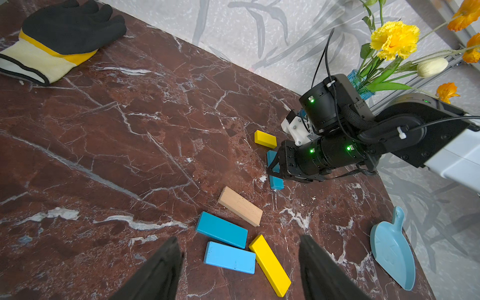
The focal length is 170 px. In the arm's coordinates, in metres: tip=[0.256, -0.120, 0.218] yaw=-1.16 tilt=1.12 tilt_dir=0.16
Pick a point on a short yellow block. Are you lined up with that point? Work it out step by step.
Short yellow block: at (264, 139)
Spot straight below the gripper: (175, 259)
Error right in the image ≈ 0.171 m
Error up in the image ≈ 0.252 m
Image right, in the arm's axes = (cos(yaw), sin(yaw)) = (cos(-1.16), sin(-1.16)) = (0.399, -0.917)
Image up, in the arm's axes = (-sin(yaw), cos(yaw)) = (0.917, 0.399)
Move = error right × image right + error up × image up = 0.171 × (0.399, -0.917) + 0.252 × (0.917, 0.399) = (0.299, -0.056) m
Goal = tip + move = (0.256, -0.120) + (0.299, -0.056) = (0.555, -0.176) m
Distance to move = √(0.299² + (-0.056)²) = 0.304 m
Lined up (within 0.02 m)? 0.304 ≥ 0.02, so no
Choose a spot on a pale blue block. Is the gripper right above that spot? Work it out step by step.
Pale blue block: at (225, 256)
Spot straight below the gripper: (175, 259)
Error right in the image ≈ 0.077 m
Error up in the image ≈ 0.004 m
Image right, in the arm's axes = (cos(yaw), sin(yaw)) = (cos(-1.16), sin(-1.16)) = (0.399, -0.917)
Image up, in the arm's axes = (-sin(yaw), cos(yaw)) = (0.917, 0.399)
Move = error right × image right + error up × image up = 0.077 × (0.399, -0.917) + 0.004 × (0.917, 0.399) = (0.034, -0.069) m
Goal = tip + move = (0.256, -0.120) + (0.034, -0.069) = (0.290, -0.189) m
Distance to move = √(0.034² + (-0.069)²) = 0.077 m
Lined up (within 0.02 m)? 0.077 ≥ 0.02, so no
